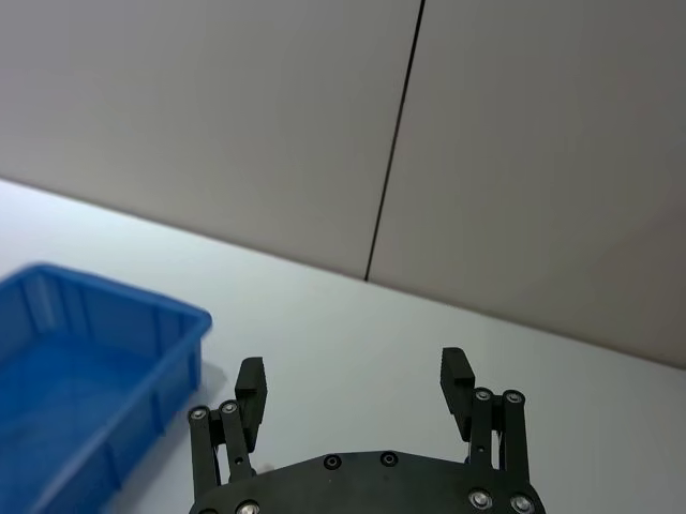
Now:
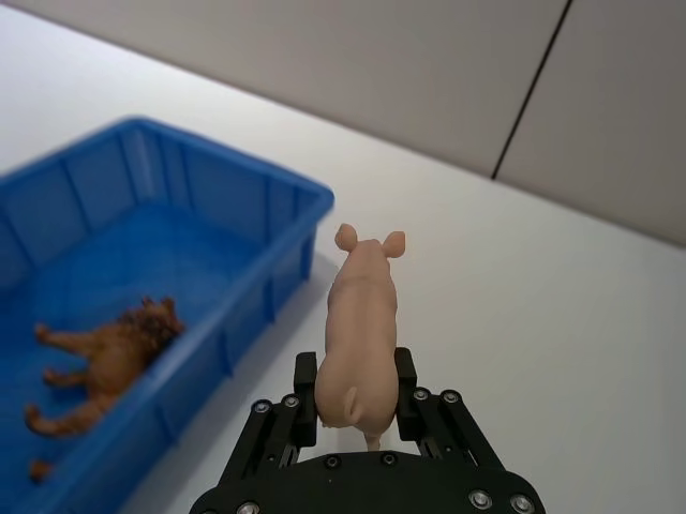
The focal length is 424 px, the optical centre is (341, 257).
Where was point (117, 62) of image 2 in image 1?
[23, 201]
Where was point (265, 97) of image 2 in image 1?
[166, 224]
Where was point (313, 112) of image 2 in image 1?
[210, 235]
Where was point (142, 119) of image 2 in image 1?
[43, 265]
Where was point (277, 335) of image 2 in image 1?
[166, 444]
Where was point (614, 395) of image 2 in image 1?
[453, 454]
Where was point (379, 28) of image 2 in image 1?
[257, 169]
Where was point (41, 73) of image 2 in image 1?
out of view
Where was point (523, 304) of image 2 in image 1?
[383, 387]
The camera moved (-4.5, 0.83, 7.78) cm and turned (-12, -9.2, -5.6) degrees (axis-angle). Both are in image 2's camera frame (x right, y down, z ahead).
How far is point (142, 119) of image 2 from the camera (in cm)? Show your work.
Same point in image 1: (43, 265)
Lens distortion: small
Corrected for the turn = (43, 265) rotated by (12, 9.2, 5.6) degrees = (134, 154)
Disparity in y = 154 - 119 = 35 px
Pixels from centre = 154 - 257 = -103 px
Depth = (focal length × move down - pixels from centre × move ahead) / disparity = (424 × 0.83 - (-103) × 7.78) / 35 = (351.92 - (-801.34)) / 35 = 1153.26 / 35 = 33.0 cm
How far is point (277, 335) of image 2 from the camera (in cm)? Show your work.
Same point in image 1: (166, 444)
Lens distortion: small
Corrected for the turn = (166, 444) rotated by (12, 9.2, 5.6) degrees = (238, 326)
Disparity in x = 238 - 277 = -39 px
Pixels from centre = 238 - 341 = -103 px
Depth = (focal length × move right - pixels from centre × move ahead) / disparity = (424 × (-4.5) - (-103) × 7.78) / (-39) = (-1908 - (-801.34)) / (-39) = -1106.66 / (-39) = 28.4 cm
